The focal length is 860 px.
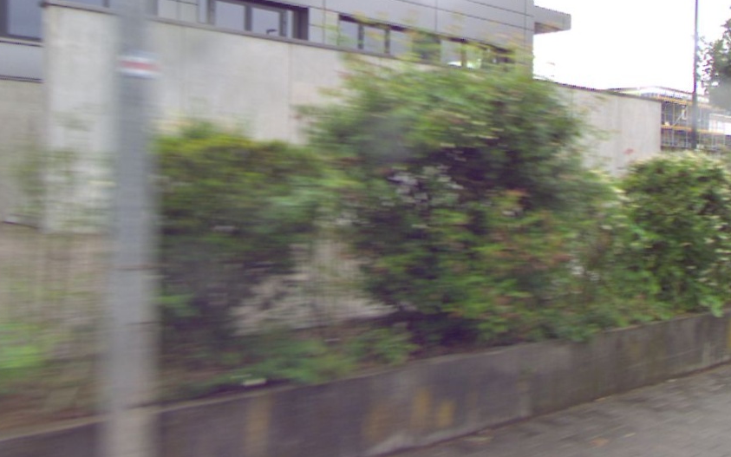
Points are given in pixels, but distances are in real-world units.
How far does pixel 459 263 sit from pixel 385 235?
1.58 ft

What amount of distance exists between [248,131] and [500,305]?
72.6 inches

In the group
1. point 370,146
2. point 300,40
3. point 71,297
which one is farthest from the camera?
point 300,40

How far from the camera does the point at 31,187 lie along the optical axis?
3509 millimetres

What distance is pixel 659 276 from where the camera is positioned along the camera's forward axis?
6746 mm

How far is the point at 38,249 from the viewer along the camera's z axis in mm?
3442

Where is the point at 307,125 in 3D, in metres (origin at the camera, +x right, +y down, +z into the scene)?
(-0.31, -0.53, 4.57)

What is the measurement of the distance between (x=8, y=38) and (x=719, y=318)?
12.5 metres

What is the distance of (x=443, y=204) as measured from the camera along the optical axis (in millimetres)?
4489

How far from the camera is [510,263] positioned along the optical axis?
5643mm

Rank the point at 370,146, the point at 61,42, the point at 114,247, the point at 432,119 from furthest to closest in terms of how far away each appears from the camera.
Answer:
the point at 61,42, the point at 370,146, the point at 432,119, the point at 114,247

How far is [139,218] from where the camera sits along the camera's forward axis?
3697mm

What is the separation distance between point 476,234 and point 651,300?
7.89 feet

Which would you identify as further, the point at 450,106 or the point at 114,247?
the point at 450,106

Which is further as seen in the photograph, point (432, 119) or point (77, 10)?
point (77, 10)

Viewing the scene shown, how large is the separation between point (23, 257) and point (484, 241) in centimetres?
249

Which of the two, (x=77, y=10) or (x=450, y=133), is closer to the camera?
(x=450, y=133)

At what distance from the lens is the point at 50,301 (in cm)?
352

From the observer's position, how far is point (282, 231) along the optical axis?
390 cm

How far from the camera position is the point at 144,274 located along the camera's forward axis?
3197mm

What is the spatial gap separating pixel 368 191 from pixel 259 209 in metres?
1.33

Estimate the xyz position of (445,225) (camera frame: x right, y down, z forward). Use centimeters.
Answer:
(47, -2, 523)

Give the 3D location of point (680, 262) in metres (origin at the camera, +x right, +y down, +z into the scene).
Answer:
(2.40, 0.24, 6.84)
